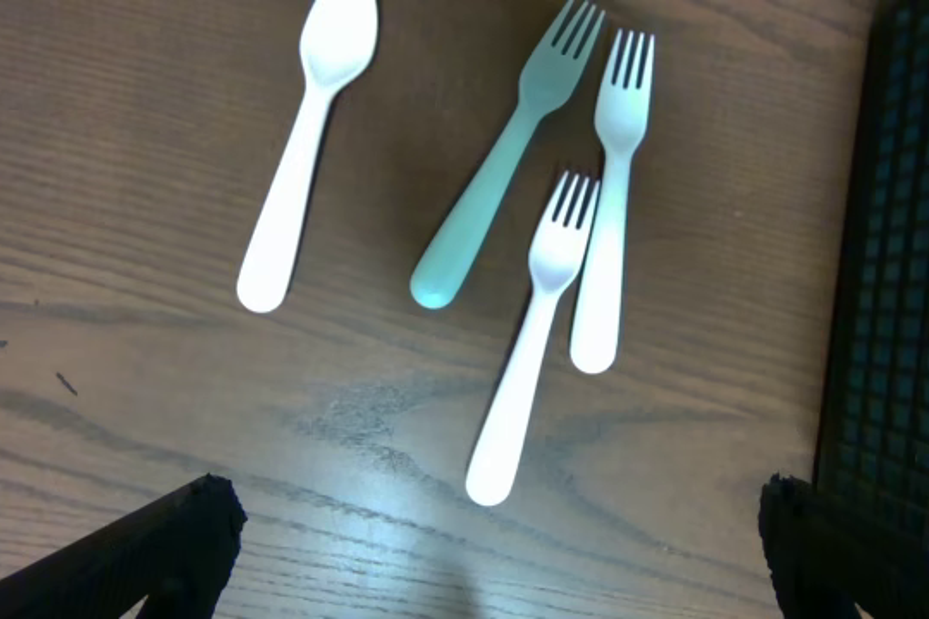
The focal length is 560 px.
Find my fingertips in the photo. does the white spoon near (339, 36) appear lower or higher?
The white spoon near (339, 36) is higher in the photo.
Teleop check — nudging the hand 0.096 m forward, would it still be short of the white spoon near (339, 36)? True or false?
true
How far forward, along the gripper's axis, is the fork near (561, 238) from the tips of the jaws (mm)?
Something like 184 mm.
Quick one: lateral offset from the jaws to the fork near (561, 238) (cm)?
It comes to 3.2 cm right.
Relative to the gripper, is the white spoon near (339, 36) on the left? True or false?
true
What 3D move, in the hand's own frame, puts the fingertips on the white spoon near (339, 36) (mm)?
Move 71 mm left, 73 mm up and 216 mm forward.
